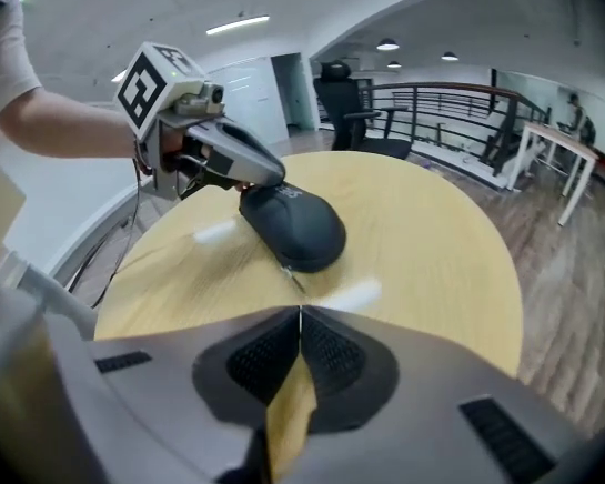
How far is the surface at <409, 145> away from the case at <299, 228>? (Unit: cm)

about 138.7cm

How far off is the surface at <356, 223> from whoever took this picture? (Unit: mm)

about 189mm

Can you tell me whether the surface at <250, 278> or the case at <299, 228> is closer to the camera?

the case at <299, 228>

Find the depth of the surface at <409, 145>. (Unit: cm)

about 102.0cm

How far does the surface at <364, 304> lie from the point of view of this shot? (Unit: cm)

about 12.5cm

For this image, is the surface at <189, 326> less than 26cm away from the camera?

yep

